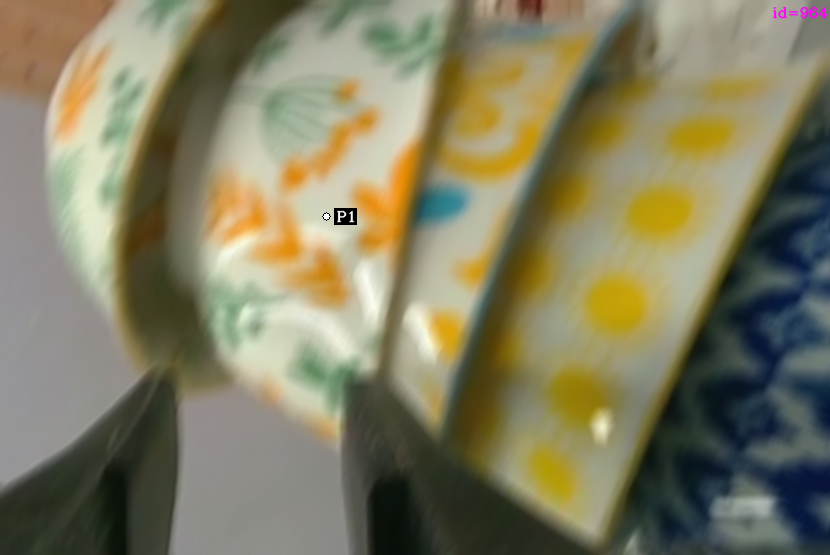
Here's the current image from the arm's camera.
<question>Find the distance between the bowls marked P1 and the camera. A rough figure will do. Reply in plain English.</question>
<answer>Approximately 7 in.</answer>
